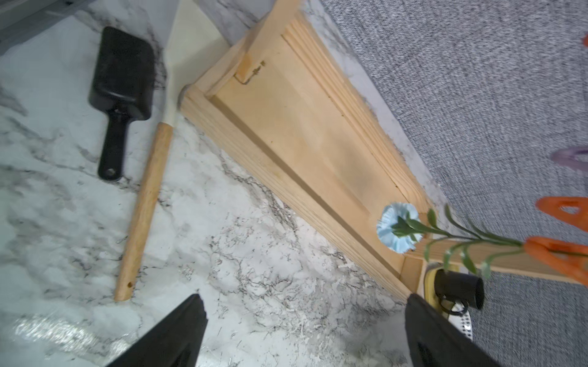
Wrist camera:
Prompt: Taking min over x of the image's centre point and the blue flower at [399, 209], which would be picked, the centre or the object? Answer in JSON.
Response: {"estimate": "the centre"}

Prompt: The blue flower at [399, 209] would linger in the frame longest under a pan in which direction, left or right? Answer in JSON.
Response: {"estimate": "right"}

